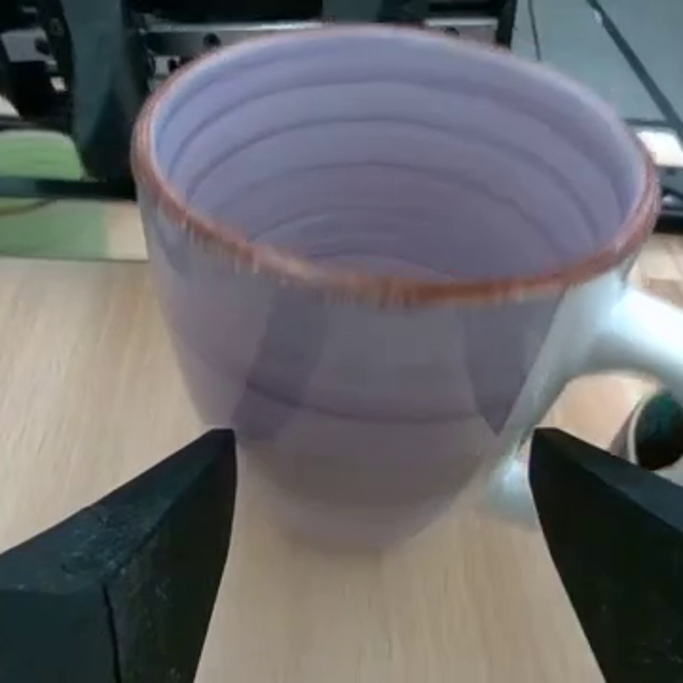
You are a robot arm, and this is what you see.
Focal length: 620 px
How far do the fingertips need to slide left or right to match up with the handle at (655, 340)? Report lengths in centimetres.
4.3 right
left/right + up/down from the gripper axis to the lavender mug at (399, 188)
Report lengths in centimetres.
0.4 right / 4.0 up
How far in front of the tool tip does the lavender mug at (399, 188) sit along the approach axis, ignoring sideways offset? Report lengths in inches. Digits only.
2.0
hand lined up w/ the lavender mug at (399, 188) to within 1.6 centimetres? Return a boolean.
false
